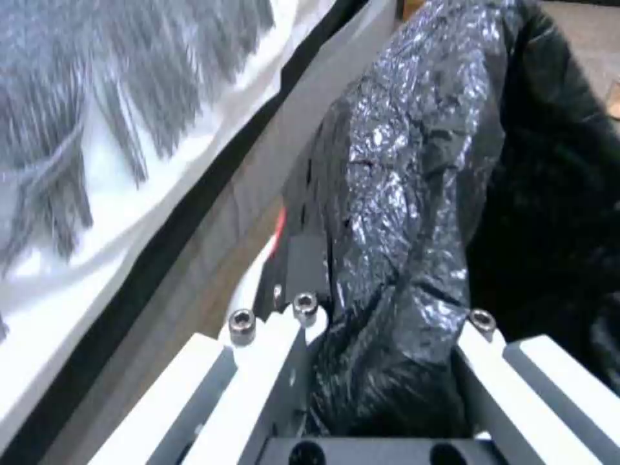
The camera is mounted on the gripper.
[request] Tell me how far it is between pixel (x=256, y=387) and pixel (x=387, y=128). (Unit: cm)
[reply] 8.0 centimetres.
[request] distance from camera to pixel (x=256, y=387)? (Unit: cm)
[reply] 7.4 centimetres.
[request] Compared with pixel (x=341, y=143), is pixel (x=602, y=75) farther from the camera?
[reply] Yes.
